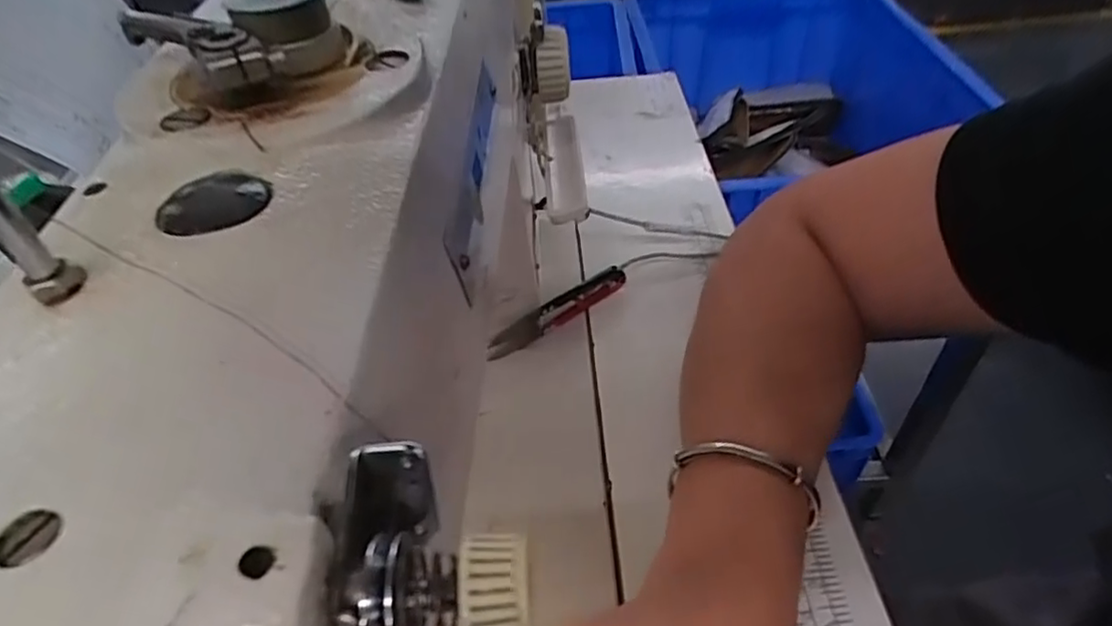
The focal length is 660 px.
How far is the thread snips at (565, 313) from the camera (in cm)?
41.2
